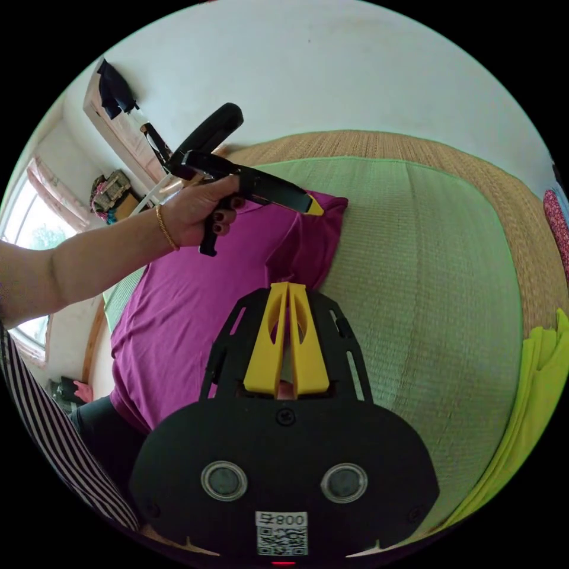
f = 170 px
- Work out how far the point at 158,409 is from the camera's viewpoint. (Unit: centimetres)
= 22.5
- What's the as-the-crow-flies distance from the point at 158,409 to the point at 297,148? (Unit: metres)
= 0.939
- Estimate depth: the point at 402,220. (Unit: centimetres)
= 25.4
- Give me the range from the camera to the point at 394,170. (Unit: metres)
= 0.325
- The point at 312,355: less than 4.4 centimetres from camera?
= no
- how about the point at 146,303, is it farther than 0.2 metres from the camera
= yes
